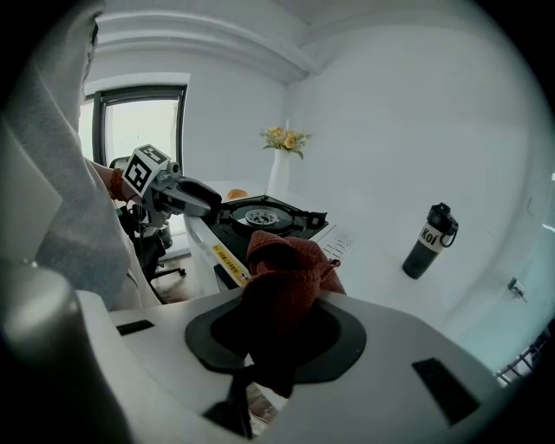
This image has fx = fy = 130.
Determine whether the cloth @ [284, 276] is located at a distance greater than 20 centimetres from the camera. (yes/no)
no
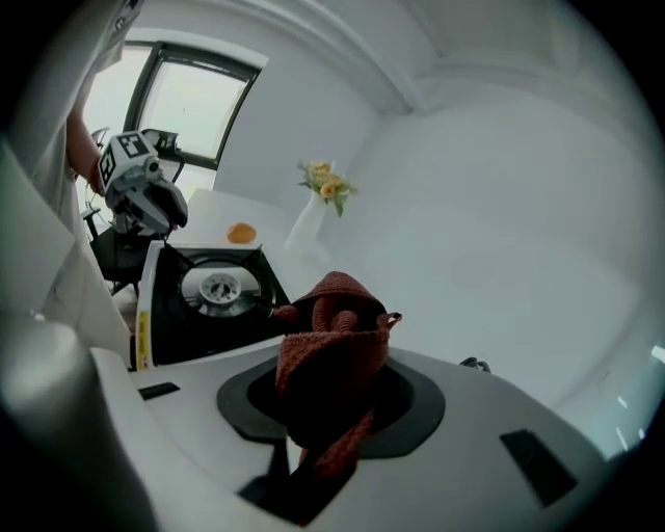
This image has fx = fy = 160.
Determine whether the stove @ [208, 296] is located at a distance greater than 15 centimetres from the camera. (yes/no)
yes
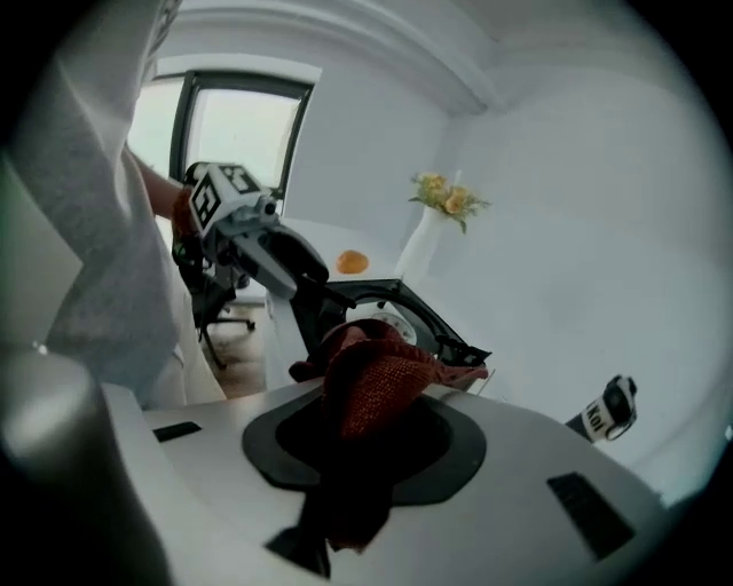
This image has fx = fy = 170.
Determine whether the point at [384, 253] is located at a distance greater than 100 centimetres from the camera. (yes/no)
no
